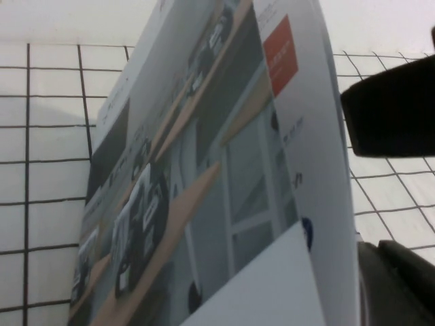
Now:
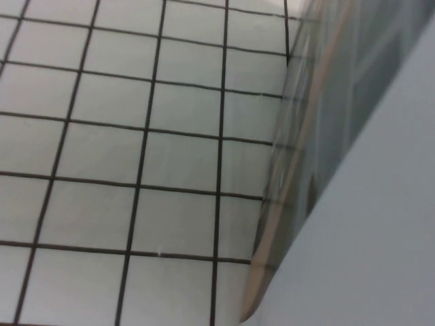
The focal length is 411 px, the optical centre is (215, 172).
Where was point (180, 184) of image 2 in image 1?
out of view
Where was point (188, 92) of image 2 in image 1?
out of view
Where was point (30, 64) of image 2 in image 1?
out of view
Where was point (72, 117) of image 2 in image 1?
out of view
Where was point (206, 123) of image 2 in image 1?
[11, 240]
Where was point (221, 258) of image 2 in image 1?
out of view
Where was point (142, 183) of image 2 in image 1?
out of view
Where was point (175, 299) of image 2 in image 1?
out of view
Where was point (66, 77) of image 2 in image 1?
out of view
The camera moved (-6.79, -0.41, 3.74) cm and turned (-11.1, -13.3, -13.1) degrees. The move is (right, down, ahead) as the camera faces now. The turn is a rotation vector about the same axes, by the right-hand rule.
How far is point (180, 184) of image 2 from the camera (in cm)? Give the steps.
Same point in image 1: out of view, so can't triangulate
Depth ≈ 25.6 cm
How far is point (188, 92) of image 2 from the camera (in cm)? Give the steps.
Same point in image 1: out of view, so can't triangulate
Depth ≈ 29.2 cm
